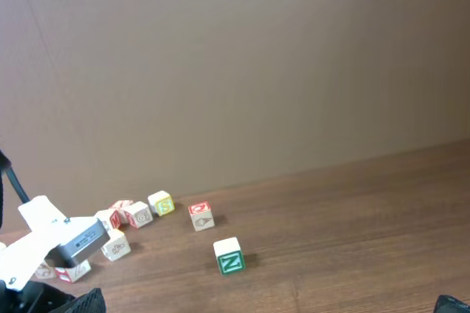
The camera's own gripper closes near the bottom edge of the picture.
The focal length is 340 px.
> fingertips—the animal cube seen at (226, 246) distance?
31.9 centimetres
